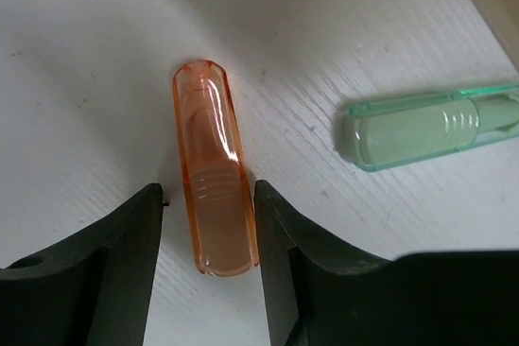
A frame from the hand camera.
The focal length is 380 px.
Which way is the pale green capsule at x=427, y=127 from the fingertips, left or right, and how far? right 8.4 centimeters
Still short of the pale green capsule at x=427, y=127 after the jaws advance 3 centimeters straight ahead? nope
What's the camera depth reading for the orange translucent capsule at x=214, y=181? 14.4 centimeters
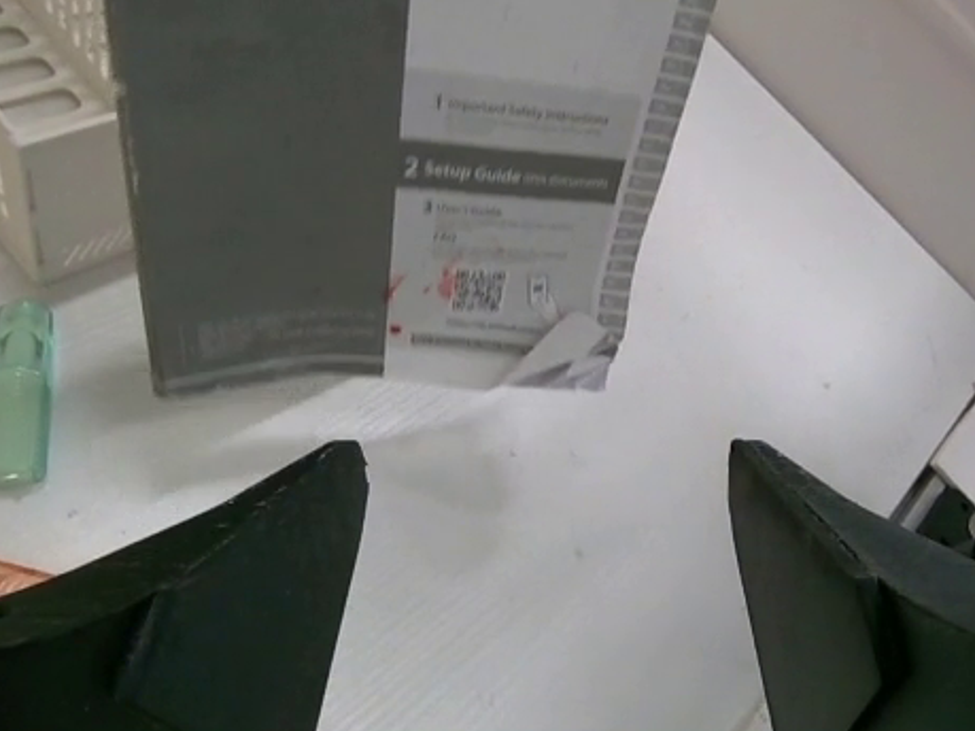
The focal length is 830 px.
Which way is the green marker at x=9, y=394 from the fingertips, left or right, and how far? left 22.0 centimeters
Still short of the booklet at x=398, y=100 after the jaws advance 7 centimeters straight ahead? yep
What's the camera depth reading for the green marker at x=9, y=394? 33.0 centimeters
